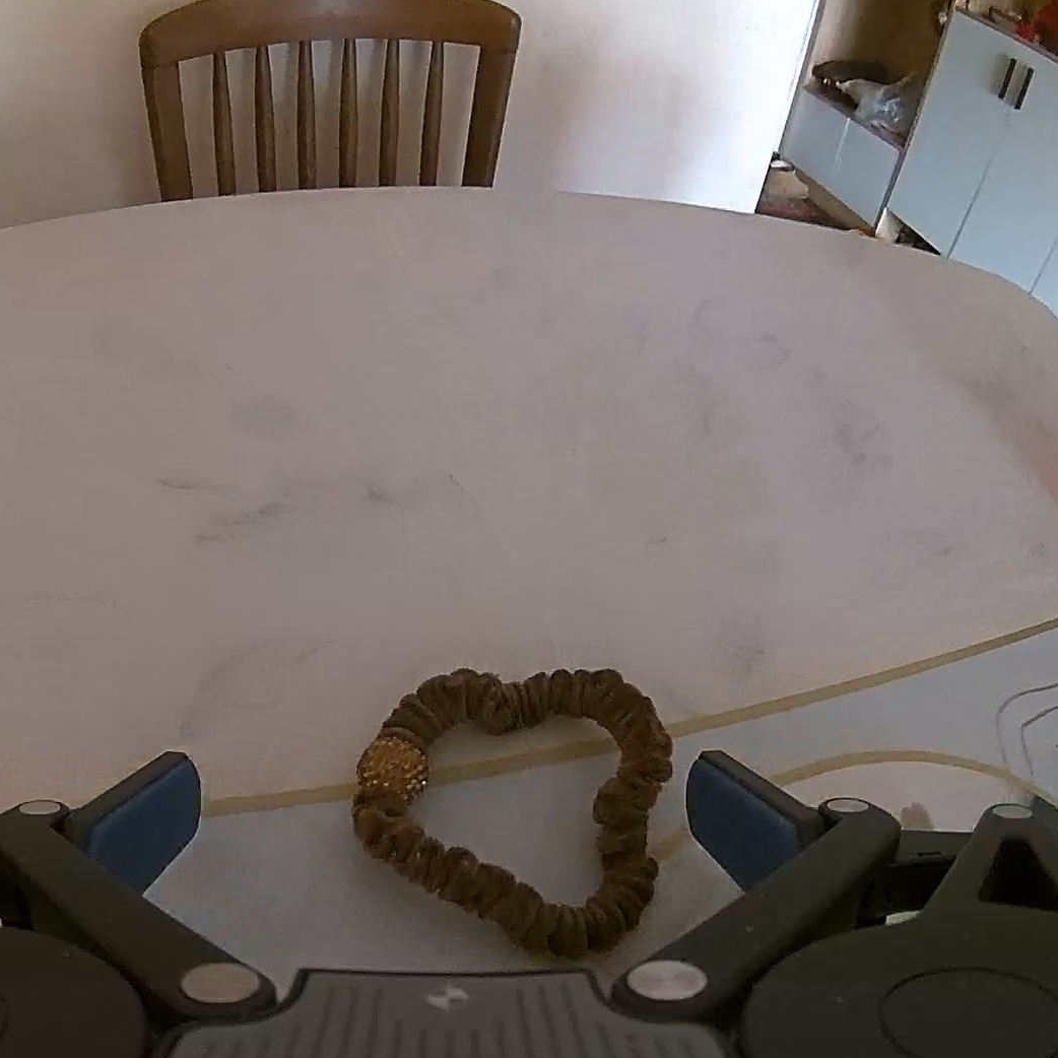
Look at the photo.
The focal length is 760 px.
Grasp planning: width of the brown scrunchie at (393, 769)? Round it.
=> 6 centimetres, roughly.
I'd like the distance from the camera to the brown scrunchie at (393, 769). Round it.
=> 16 centimetres.
